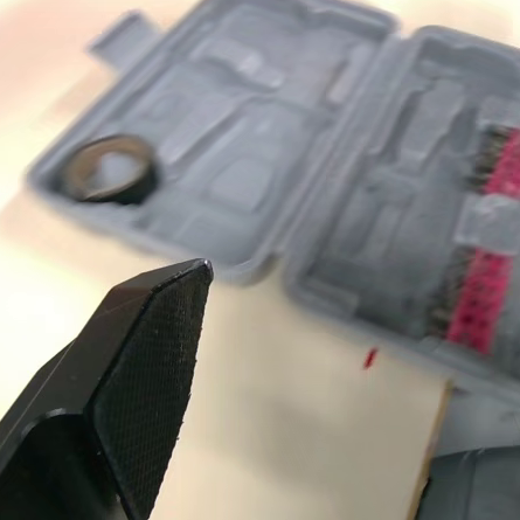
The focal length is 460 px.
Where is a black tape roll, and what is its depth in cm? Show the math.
Pixel: (130, 192)
Edges: (63, 170), (156, 170)
Apparent size = 156 - 63 = 93 px
True size ≈ 4.4 cm
Distance = focal length × true size / apparent size = 460 × 4.4 / 93 = 21.8 cm
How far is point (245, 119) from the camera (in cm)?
24.6
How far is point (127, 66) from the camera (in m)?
0.251
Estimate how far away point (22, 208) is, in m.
0.215
